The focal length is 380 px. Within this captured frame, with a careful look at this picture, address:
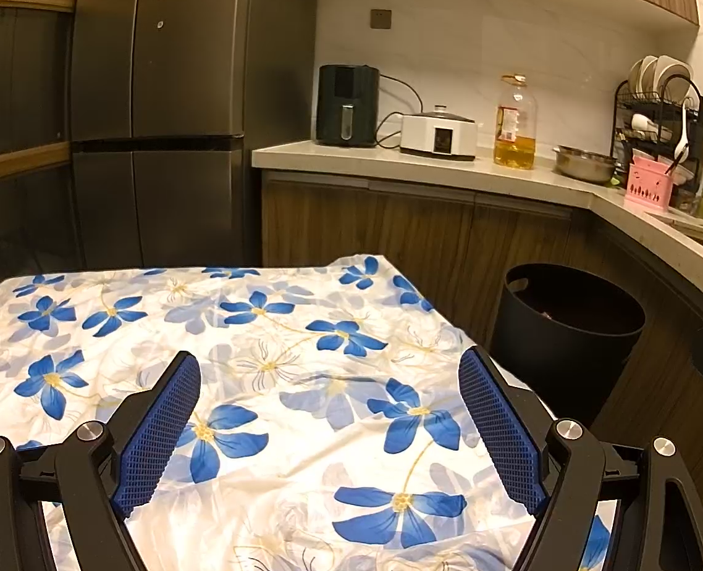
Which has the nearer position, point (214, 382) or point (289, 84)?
point (214, 382)

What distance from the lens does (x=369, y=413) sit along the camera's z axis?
1.155 ft

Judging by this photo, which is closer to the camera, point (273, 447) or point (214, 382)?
point (273, 447)

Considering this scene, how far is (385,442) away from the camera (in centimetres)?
32.4

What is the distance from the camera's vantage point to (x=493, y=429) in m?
0.093

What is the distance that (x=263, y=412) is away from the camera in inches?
13.29

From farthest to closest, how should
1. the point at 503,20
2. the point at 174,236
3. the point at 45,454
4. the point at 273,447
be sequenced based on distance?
the point at 503,20 → the point at 174,236 → the point at 273,447 → the point at 45,454

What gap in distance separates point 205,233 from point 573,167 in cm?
128.6

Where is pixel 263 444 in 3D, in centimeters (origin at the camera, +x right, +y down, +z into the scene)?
(-7.5, 14.1, 30.4)

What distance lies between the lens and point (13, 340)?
0.336m

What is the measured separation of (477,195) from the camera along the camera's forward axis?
3.187ft

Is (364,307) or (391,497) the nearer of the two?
(391,497)

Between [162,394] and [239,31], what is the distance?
1.012m

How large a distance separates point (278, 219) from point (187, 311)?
682 mm

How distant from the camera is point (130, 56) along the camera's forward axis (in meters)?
0.833

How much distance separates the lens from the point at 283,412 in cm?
34.2

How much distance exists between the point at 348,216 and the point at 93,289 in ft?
2.376

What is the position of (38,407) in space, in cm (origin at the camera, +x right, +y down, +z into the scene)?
(-30.6, 13.0, 26.3)

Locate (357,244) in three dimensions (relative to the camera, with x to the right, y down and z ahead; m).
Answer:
(0.019, -0.119, 1.095)

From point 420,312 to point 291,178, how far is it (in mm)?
665

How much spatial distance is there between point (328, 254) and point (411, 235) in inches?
9.93

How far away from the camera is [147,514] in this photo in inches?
8.43

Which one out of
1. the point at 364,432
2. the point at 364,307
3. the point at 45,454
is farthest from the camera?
the point at 364,307
